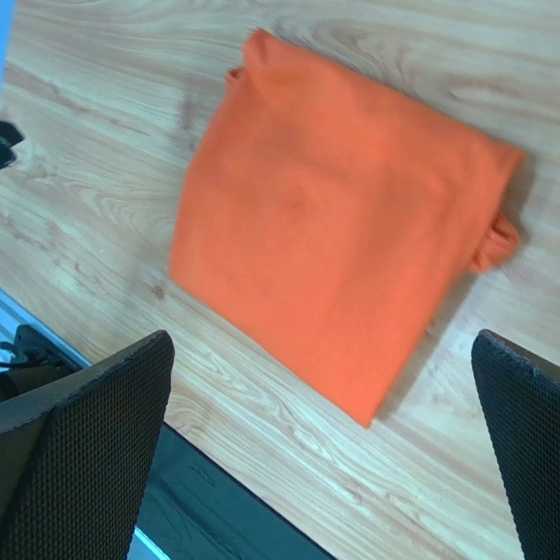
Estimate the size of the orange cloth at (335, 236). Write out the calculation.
Actual size ≈ 20.5 cm
Opposite edges: (277, 358), (403, 96)
Apparent size = √((403 - 277)² + (358 - 96)²) = 291 px
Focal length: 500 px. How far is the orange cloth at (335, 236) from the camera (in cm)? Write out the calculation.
Distance = focal length × actual size / apparent size = 500 × 20.5 / 291 = 35.2 cm
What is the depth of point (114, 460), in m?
0.11
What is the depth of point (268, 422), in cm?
42.3
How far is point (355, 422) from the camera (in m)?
0.38
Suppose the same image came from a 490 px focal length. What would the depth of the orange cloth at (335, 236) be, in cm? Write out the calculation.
Distance = focal length × actual size / apparent size = 490 × 20.5 / 291 = 34.5 cm
